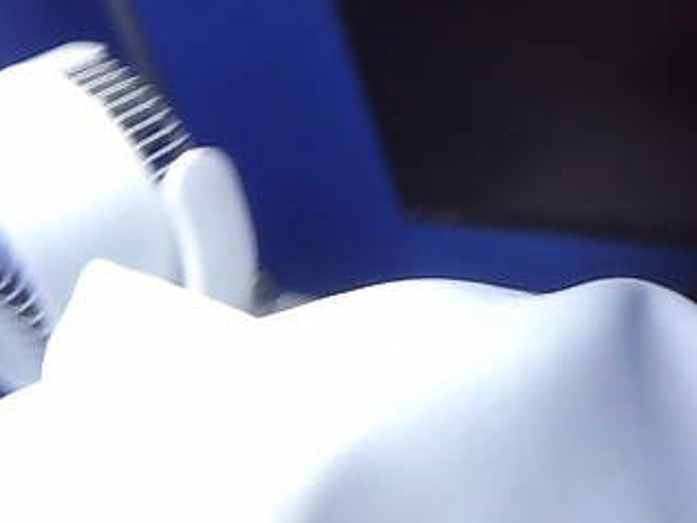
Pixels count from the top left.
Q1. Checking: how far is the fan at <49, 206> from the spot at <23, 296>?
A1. 7.6 centimetres

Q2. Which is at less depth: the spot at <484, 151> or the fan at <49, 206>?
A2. the spot at <484, 151>

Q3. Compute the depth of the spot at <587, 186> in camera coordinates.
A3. 45.7 centimetres

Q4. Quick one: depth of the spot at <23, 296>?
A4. 62.0 centimetres

